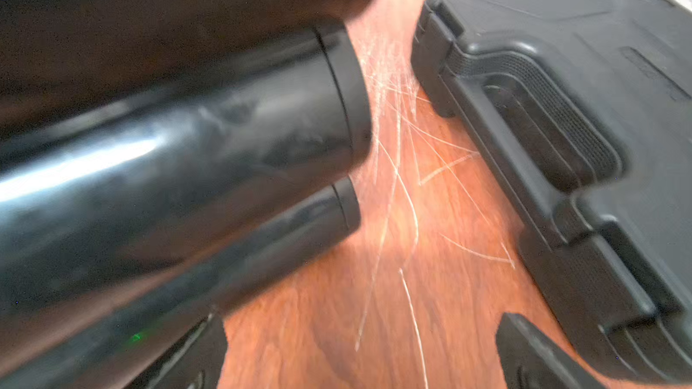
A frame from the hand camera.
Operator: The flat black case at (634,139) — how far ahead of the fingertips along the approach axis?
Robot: 3.0 in
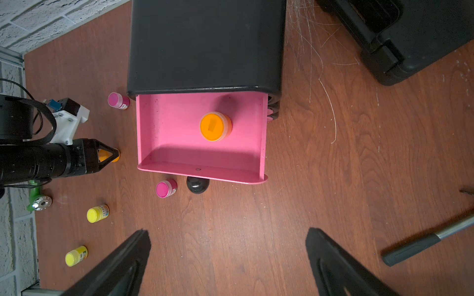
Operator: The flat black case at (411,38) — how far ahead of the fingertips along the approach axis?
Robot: 7.8 in
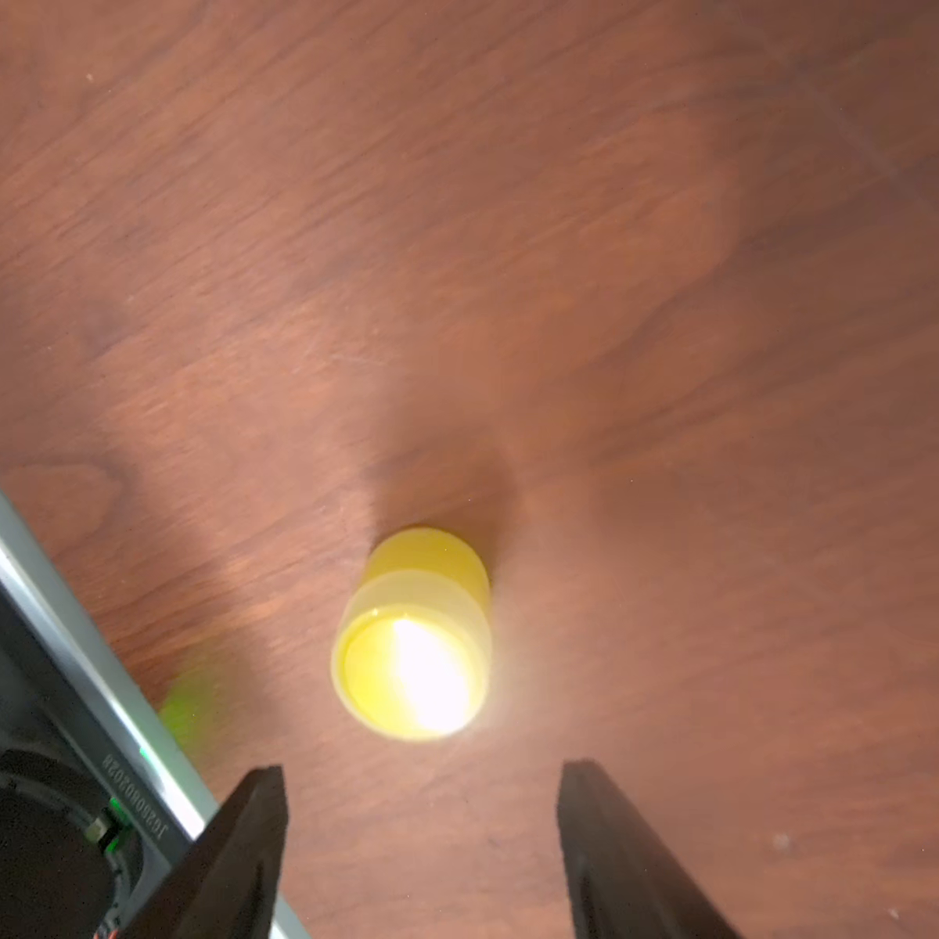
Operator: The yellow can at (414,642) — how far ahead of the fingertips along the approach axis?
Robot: 0.7 in
